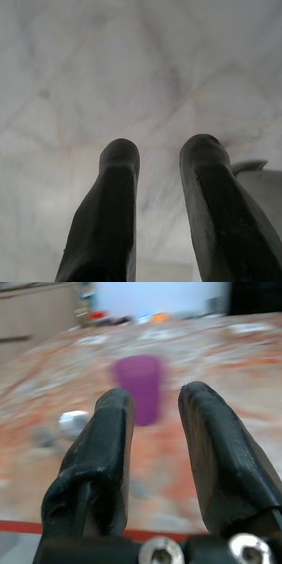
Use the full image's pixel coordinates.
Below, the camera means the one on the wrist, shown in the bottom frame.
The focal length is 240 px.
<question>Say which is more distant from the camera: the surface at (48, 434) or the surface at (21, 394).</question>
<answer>The surface at (21, 394).</answer>
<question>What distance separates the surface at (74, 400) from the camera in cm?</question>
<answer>44.7 centimeters.</answer>
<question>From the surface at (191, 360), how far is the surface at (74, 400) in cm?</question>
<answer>28.5 centimeters.</answer>
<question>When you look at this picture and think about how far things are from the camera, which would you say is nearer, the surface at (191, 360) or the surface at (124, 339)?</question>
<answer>The surface at (191, 360).</answer>
